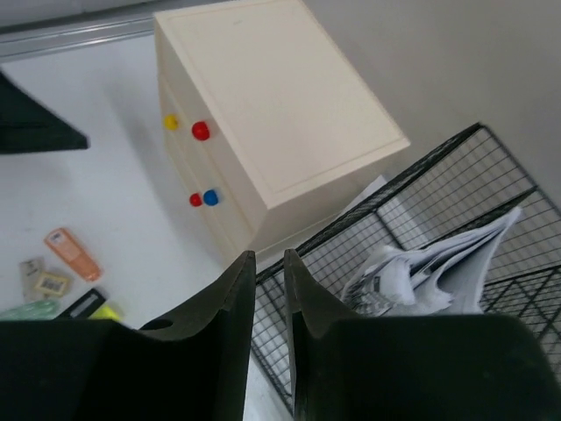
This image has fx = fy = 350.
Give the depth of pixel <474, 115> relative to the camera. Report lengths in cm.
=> Close to 47.1 cm.
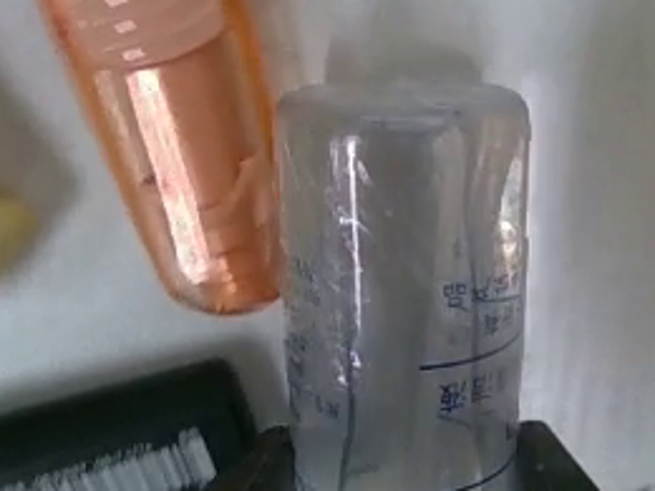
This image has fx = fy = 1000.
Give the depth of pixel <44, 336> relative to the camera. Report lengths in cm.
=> Close to 15.1 cm.
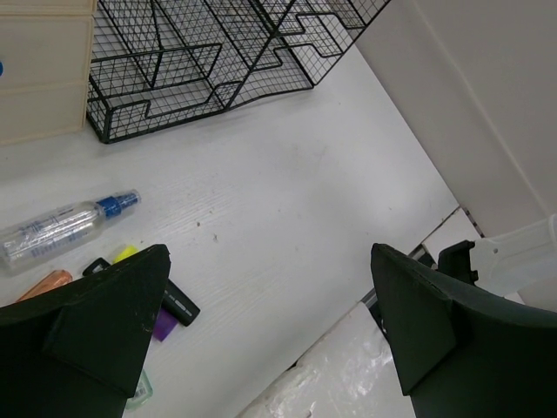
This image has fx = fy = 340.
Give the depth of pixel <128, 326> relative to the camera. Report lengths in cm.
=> Close to 11.2 cm.
